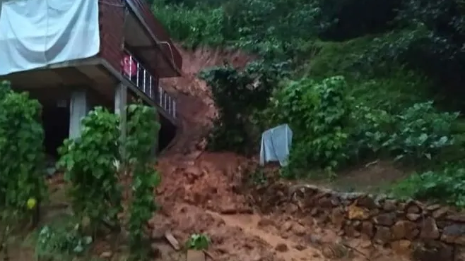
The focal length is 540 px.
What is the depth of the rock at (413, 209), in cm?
696.3
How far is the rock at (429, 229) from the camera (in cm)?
674.6
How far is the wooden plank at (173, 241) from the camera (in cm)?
733.2
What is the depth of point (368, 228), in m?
7.375
